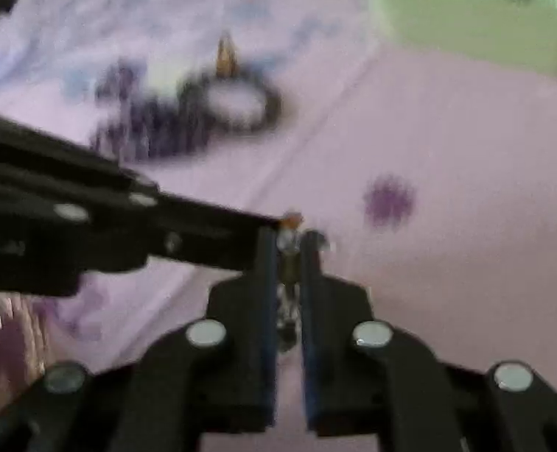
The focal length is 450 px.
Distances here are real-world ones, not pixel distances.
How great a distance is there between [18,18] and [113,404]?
1.717 ft

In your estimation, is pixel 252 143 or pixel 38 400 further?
pixel 252 143

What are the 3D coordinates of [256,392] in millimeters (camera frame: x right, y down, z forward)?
(-4, 30, 78)

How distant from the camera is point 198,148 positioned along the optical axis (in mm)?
239

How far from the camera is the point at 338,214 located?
0.654 feet

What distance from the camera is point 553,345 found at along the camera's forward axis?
144 mm

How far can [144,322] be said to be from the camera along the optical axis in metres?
0.180

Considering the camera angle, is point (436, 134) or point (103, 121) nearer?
point (436, 134)

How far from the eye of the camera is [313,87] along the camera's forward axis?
0.849 feet

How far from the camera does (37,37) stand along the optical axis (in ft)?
1.244

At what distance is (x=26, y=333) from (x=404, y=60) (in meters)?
0.263

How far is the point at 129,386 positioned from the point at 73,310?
5.22 inches

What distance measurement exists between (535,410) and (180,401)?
5.8 cm

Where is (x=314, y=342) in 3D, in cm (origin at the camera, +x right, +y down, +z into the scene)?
(0.7, 2.3, 8.6)

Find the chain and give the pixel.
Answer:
(290, 263)

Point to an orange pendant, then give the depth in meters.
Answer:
(225, 53), 0.291 meters

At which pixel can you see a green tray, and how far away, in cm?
(484, 13), 21.9 cm

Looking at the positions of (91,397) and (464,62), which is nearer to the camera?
(91,397)

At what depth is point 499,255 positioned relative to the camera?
17.2 centimetres

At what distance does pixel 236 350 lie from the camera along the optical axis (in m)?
0.085
